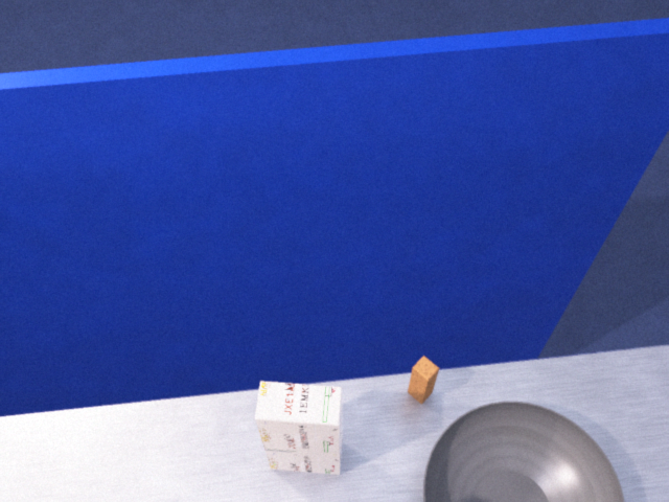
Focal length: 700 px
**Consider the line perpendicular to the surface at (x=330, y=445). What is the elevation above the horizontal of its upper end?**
about 0°

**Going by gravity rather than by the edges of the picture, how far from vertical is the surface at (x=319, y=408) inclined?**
about 90°

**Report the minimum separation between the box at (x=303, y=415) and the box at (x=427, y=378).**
about 7.4 centimeters

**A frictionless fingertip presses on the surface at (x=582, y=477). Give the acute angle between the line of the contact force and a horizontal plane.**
about 52°

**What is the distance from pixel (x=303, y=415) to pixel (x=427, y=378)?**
about 13.3 centimeters

